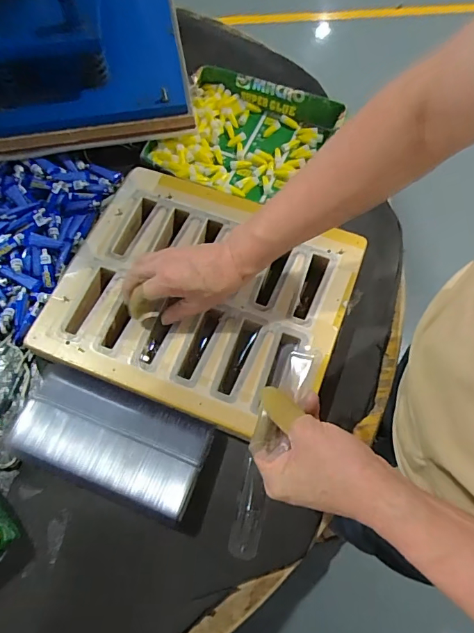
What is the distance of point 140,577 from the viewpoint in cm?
44.5

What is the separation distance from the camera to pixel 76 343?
0.495 metres

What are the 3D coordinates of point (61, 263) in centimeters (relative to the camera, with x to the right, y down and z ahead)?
(-23.0, -6.9, 55.9)

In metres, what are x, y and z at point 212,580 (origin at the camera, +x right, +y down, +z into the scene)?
(-0.026, 0.273, 0.441)

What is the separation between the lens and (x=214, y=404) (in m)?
0.469

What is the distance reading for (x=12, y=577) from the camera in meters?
0.432

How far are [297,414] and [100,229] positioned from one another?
36.5 cm

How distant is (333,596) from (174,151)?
1.136 meters

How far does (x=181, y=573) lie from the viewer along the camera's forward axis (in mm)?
445

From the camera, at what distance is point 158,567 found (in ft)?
1.471

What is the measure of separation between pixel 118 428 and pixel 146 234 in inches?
10.03

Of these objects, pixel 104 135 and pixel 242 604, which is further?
pixel 104 135

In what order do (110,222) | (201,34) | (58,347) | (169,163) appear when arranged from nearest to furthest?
(58,347) → (110,222) → (169,163) → (201,34)

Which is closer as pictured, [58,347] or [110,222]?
[58,347]

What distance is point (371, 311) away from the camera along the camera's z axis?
55.7cm

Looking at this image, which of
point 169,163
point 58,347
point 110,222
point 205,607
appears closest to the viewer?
point 205,607

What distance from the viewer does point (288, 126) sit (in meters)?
0.683

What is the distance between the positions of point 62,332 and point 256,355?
23.0 centimetres

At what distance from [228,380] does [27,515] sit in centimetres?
25.7

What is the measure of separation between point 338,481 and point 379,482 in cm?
2.9

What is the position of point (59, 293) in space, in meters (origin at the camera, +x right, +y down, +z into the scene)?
(-0.217, -0.028, 0.521)

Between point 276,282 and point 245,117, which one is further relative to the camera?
point 245,117

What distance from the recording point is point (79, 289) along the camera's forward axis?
52.5 centimetres
